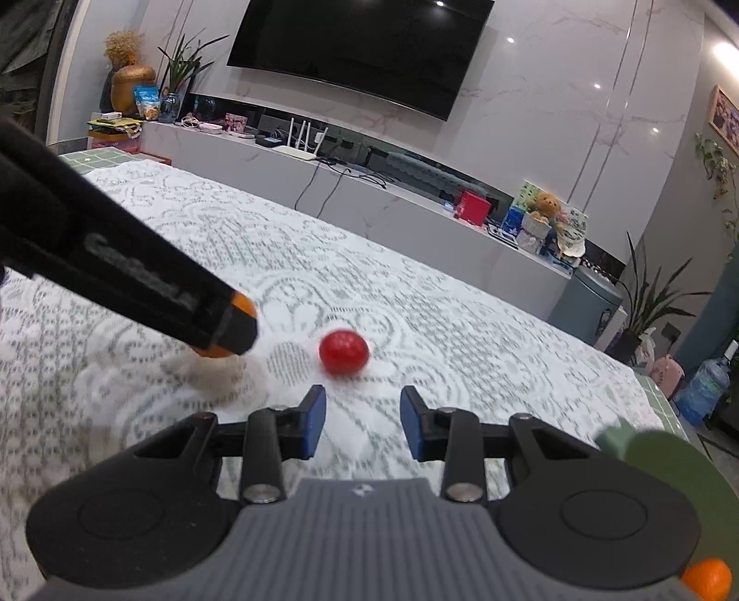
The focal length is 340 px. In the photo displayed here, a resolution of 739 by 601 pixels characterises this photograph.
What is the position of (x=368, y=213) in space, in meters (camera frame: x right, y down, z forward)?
(0.017, -0.425, 1.473)

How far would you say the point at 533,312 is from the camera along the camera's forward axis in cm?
146.3

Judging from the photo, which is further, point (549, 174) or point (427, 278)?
point (549, 174)

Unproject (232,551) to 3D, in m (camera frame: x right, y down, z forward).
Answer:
(-0.020, 0.035, 0.039)

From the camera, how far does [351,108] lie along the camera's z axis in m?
1.515

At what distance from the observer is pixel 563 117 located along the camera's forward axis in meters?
1.277

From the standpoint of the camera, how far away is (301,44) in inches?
51.98

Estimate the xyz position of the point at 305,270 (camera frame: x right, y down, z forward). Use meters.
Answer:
(-0.057, -0.039, 0.331)

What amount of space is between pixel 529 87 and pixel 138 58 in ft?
8.097

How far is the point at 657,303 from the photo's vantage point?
1301 mm

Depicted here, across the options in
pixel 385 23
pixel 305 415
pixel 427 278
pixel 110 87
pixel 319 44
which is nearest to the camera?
pixel 305 415

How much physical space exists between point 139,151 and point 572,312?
240.6 centimetres

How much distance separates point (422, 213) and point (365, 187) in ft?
0.884

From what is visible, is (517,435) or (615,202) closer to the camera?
(517,435)

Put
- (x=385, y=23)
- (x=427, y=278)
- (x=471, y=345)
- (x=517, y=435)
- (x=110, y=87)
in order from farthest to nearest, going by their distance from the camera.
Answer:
(x=110, y=87), (x=385, y=23), (x=427, y=278), (x=471, y=345), (x=517, y=435)

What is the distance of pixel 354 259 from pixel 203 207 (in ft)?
0.656

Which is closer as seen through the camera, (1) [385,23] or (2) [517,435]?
(2) [517,435]

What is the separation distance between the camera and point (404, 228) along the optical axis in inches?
57.62

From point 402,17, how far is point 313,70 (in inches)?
20.23

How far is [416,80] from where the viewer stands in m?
1.307

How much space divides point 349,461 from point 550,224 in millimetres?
1655

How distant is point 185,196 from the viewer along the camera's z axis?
39.8 cm

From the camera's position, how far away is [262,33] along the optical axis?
1.314m
